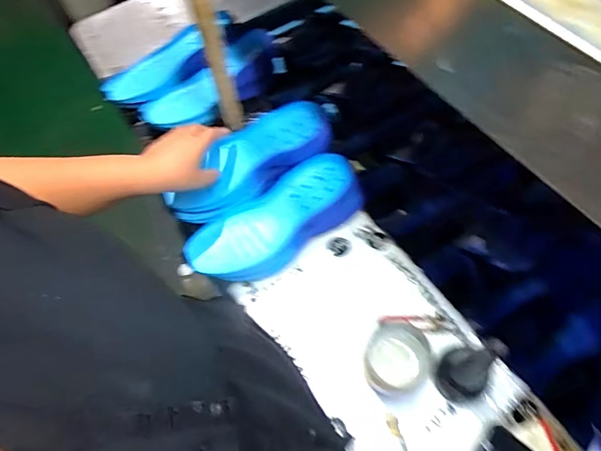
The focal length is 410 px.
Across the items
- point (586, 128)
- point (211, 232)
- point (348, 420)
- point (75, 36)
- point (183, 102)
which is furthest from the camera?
point (75, 36)

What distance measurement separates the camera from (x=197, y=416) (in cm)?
25.7

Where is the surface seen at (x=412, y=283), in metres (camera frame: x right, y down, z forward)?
(0.162, 0.084, 0.593)

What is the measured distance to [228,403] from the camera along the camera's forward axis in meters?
0.29

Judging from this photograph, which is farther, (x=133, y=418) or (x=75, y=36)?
(x=75, y=36)

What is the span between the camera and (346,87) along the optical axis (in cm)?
80.5

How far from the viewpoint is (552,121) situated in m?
0.27

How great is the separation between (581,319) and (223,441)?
1.998 feet

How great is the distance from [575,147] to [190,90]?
64.8 cm

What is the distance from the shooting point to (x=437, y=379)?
0.52m

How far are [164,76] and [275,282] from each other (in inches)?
18.02

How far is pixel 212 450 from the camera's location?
263mm

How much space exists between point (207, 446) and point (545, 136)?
0.30m

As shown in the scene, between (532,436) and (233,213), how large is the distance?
0.48 meters

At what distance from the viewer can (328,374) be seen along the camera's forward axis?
55.1cm

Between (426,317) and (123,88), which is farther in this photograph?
(123,88)

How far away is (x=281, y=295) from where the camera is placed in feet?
1.98

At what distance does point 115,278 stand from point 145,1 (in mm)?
985

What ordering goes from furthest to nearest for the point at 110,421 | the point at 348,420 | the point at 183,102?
1. the point at 183,102
2. the point at 348,420
3. the point at 110,421

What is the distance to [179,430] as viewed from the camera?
0.25 meters

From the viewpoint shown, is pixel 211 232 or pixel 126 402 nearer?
pixel 126 402

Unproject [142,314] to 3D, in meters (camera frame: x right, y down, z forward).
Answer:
(-0.104, 0.059, 0.271)

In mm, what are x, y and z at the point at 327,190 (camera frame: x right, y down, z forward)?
(40, -52, 618)
